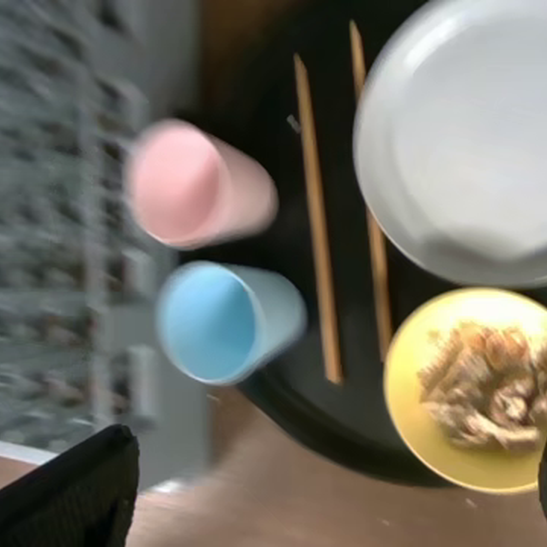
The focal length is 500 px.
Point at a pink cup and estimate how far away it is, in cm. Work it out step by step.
Location: (199, 187)
Opposite edges: (129, 158), (260, 228)
Apparent span = sqrt((260 - 129)^2 + (228 - 158)^2) = 149 px
Physical span: about 10.3 cm
Depth = focal length * physical span / apparent span = 500 * 10.3 / 149 = 34.6 cm
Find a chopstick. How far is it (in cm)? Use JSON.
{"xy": [307, 134], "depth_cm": 36.9}
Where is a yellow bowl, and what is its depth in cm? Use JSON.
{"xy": [494, 471], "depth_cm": 29.3}
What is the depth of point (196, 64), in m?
0.406
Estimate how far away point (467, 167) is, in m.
0.326
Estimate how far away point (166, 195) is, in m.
0.335
